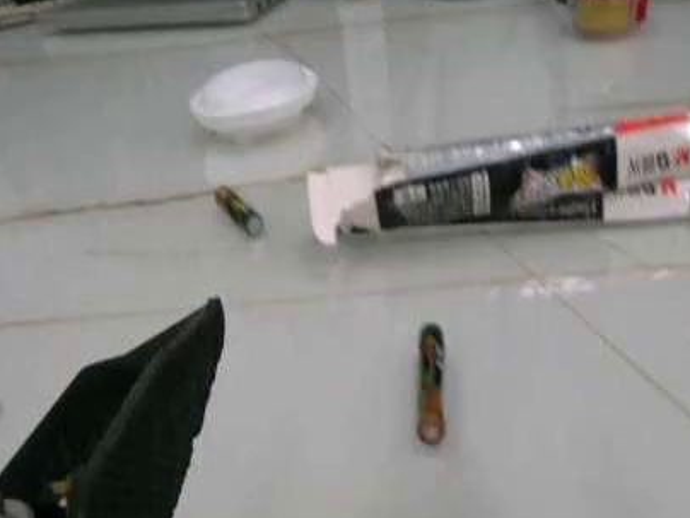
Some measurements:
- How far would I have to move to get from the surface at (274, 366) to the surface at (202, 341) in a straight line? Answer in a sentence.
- That's roughly 130 millimetres.
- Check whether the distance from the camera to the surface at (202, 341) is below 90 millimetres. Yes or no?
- no
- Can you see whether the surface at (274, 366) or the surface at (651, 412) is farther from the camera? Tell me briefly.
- The surface at (274, 366).
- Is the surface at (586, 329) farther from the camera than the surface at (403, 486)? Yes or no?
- yes
